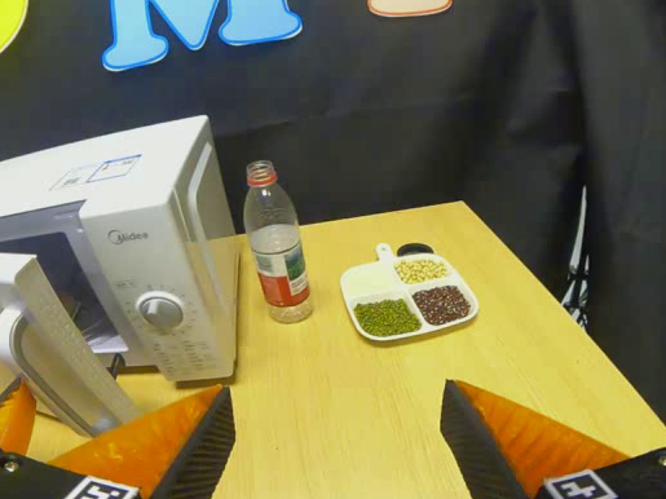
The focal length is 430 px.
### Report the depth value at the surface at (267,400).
Estimated at 40 centimeters.

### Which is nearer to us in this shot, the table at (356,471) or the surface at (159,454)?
The surface at (159,454) is closer.

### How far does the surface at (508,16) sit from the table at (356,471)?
Somewhere around 81 centimeters.

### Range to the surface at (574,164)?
About 69 centimeters from the camera.

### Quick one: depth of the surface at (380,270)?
About 55 centimeters from the camera.

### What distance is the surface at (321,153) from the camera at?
That's 69 centimeters.

